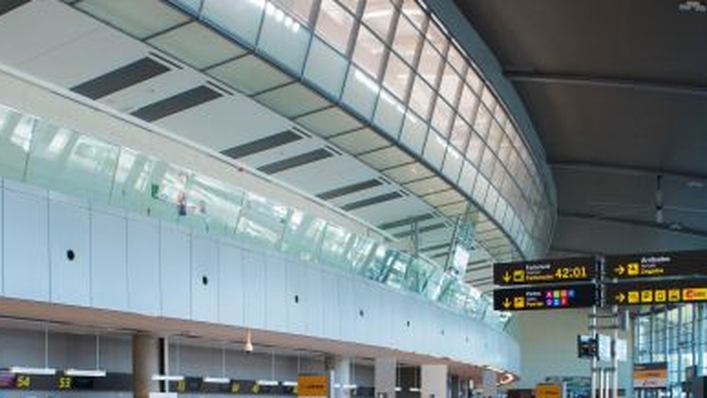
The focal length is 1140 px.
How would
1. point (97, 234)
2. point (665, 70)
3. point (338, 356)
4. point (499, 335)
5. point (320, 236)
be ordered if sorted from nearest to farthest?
point (97, 234) < point (665, 70) < point (320, 236) < point (338, 356) < point (499, 335)

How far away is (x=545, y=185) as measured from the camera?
38641 mm

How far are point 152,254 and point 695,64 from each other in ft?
38.0

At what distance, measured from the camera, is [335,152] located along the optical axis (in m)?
25.0

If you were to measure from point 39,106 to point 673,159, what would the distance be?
18586 millimetres

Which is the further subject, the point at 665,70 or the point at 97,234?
the point at 665,70

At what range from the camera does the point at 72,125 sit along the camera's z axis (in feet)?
77.1

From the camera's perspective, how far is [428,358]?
134 feet

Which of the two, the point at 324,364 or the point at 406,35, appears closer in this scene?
the point at 406,35

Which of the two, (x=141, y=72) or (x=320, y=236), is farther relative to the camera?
(x=320, y=236)

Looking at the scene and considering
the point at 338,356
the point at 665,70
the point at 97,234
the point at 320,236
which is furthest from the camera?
the point at 338,356

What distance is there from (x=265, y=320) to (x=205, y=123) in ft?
16.2

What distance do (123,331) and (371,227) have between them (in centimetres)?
801

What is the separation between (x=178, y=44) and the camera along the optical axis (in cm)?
1758

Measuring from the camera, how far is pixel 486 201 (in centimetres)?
3203

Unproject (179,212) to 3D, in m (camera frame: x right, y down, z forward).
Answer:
(-3.40, 0.28, 22.69)

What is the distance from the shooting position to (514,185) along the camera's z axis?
112 ft

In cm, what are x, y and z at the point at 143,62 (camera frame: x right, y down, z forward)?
(-361, -234, 2013)

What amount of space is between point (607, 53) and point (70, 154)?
36.0 ft

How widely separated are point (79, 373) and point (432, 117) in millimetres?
10718

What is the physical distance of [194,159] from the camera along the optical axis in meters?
27.3

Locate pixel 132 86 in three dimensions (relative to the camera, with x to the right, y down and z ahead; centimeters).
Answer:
(-401, -204, 2121)

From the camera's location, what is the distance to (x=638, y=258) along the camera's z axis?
20.4 m
